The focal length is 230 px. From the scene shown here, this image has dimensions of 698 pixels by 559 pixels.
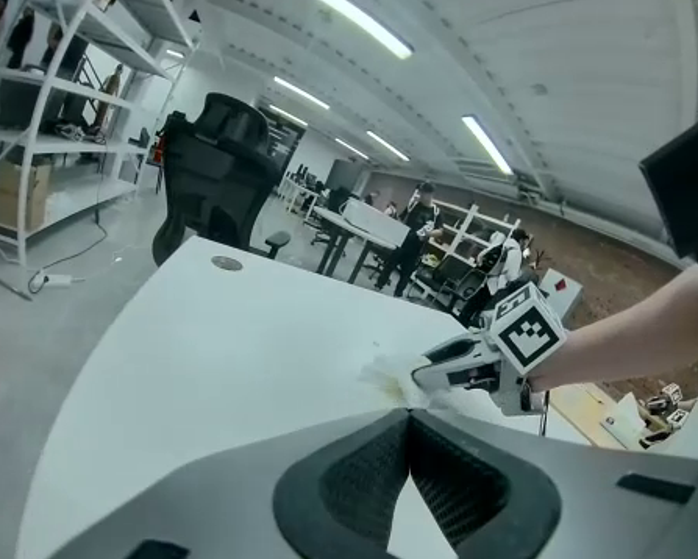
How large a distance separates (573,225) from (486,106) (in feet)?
7.750

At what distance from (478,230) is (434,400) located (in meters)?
4.446

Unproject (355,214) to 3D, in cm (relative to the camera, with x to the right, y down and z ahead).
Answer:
(5.2, -66.4, 240.7)

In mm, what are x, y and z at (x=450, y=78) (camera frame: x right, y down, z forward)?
(1098, -2515, 2255)

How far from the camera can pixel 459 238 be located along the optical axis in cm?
406.3

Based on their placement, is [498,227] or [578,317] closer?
[578,317]

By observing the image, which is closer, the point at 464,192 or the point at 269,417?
the point at 269,417

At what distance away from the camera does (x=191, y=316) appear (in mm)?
270

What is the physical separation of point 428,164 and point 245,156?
543.8cm

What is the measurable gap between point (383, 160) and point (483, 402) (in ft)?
20.608

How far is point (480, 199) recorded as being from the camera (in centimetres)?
435.3

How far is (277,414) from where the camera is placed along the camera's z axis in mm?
201

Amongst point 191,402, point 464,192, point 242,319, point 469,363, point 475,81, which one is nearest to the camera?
point 191,402

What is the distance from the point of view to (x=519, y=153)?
2741 millimetres

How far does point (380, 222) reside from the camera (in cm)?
242.7

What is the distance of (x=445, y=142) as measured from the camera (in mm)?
3981

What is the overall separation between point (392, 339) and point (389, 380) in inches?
5.03

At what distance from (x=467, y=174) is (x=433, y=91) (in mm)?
1994

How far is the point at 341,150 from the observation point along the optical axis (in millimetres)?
6024

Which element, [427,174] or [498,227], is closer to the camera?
[498,227]

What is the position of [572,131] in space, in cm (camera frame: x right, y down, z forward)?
(232.0, -172.5, 164.5)

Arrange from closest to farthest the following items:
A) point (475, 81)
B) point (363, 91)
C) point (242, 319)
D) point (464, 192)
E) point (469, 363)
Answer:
point (469, 363)
point (242, 319)
point (475, 81)
point (363, 91)
point (464, 192)

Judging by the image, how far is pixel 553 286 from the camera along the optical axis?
2.377 m
